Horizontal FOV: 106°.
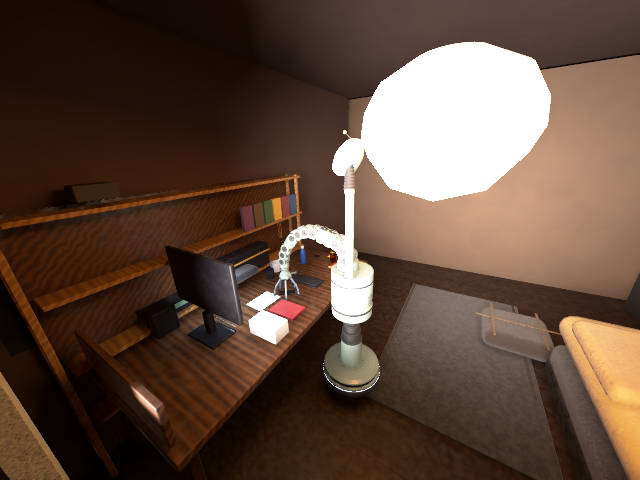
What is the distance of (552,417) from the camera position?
5.604 feet

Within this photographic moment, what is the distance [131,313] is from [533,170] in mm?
4371

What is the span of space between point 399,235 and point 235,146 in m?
3.037

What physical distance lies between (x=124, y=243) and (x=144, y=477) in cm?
143.6

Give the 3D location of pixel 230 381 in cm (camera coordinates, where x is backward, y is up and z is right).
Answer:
(-122.2, -71.9, -45.5)

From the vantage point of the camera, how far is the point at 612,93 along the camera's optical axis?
2.510 meters

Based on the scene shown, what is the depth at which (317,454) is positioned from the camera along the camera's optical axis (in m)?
1.549

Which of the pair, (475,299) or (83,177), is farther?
(475,299)

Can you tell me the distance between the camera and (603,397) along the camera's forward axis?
132.9 cm

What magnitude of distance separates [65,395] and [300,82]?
10.434 feet

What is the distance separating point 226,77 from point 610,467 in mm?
3315

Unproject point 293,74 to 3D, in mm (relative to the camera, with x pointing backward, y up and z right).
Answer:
(-2484, 1710, -274)

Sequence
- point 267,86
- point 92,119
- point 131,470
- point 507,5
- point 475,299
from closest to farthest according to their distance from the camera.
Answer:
point 92,119, point 507,5, point 131,470, point 267,86, point 475,299

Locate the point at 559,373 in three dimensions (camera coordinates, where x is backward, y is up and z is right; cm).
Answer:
(-173.5, -96.3, 172.8)

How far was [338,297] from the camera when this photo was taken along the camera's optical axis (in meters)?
1.603

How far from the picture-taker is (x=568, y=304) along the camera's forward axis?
2903 mm

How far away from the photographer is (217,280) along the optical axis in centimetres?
131.1

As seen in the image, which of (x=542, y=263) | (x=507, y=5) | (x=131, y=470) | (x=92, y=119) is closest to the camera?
(x=92, y=119)

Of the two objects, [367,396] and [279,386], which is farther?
[279,386]

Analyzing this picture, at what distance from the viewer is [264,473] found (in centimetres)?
146.7

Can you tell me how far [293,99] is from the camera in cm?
263.7

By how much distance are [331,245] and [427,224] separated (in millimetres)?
2806

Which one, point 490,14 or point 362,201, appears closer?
point 490,14
